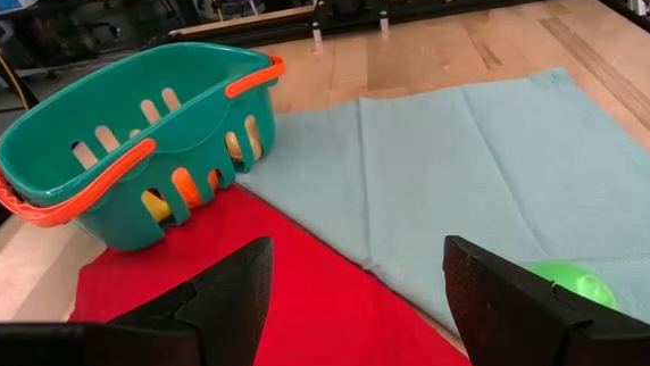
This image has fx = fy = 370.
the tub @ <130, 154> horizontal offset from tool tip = 5.5 in to the left.
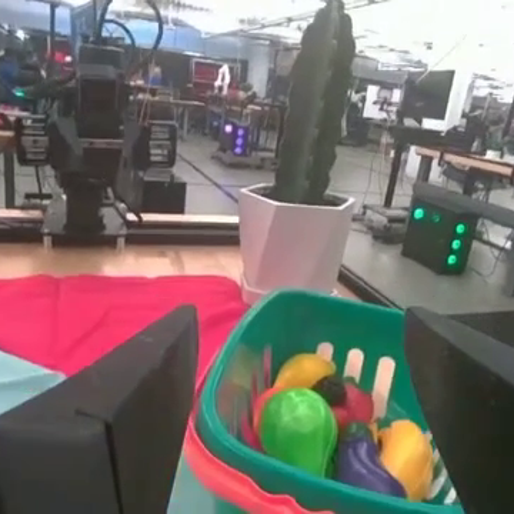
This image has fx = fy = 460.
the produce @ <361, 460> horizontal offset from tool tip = 2.2 in to the right.
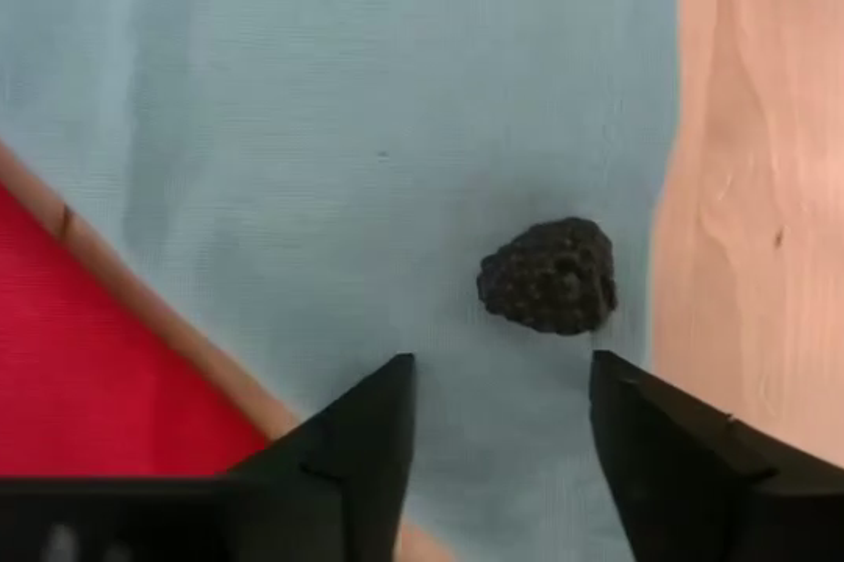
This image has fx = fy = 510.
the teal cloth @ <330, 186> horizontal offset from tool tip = 1.3 in to the left.
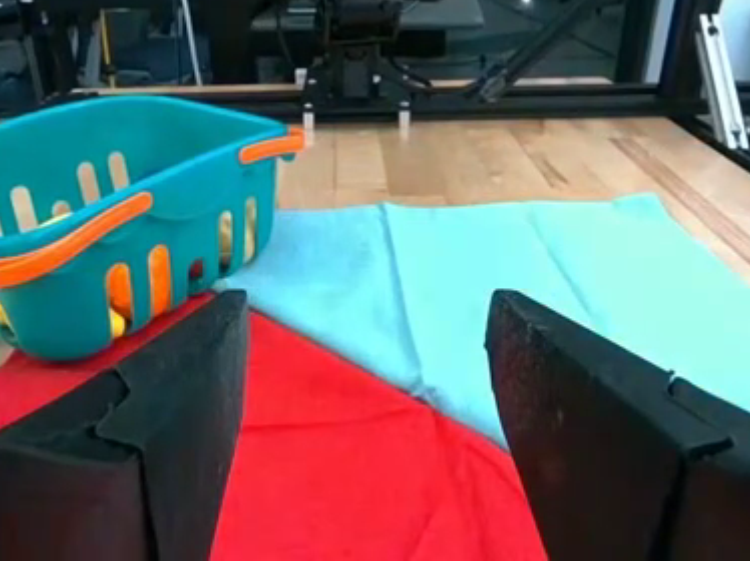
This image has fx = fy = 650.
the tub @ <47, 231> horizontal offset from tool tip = 5.3 in to the left.
